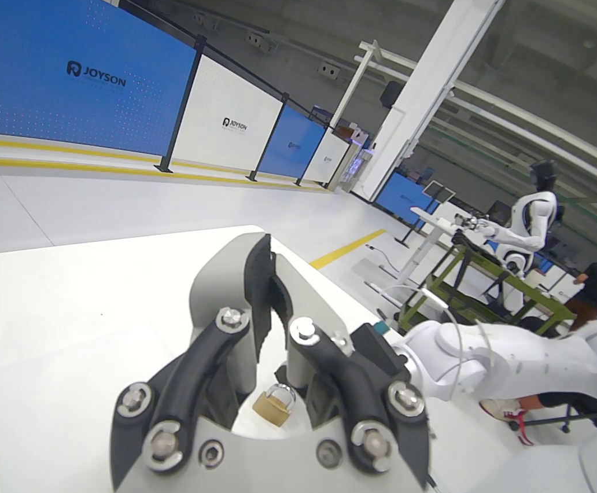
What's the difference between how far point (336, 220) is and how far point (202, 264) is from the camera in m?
3.54
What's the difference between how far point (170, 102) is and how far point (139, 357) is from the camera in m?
1.91
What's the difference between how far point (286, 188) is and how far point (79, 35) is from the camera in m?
2.61
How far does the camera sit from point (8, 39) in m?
1.24
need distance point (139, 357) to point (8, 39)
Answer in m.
2.02
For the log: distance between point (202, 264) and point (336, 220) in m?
3.64
